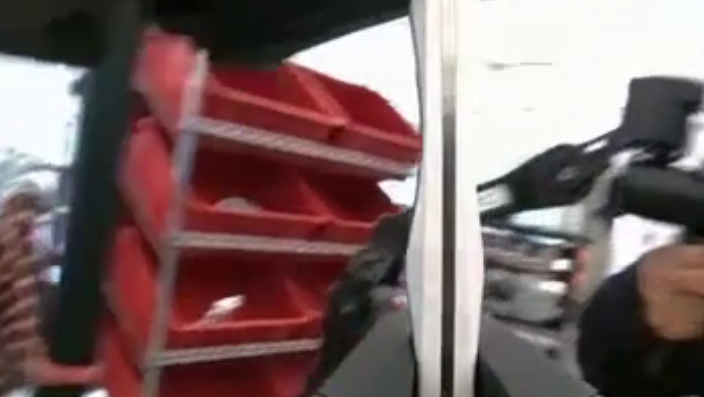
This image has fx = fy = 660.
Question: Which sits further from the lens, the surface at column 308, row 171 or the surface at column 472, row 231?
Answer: The surface at column 308, row 171 lies farther out.

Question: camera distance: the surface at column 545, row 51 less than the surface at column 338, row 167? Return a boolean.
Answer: False

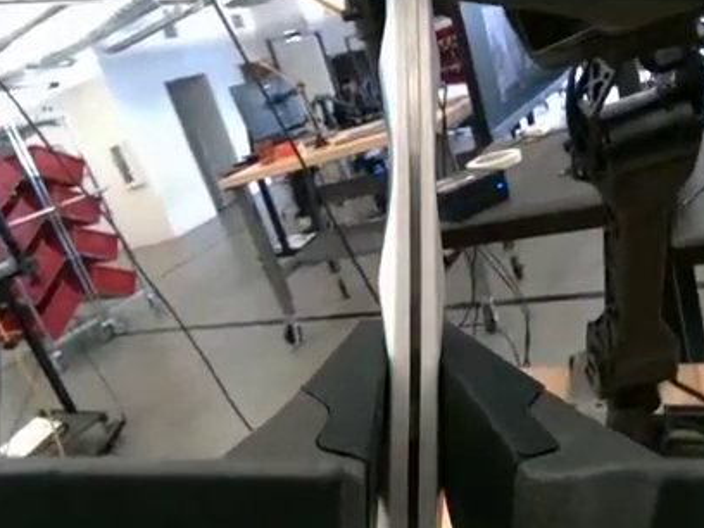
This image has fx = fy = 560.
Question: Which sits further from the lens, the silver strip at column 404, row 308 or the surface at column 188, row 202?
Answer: The surface at column 188, row 202 lies farther out.

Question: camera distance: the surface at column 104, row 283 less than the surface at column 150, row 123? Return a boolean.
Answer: True

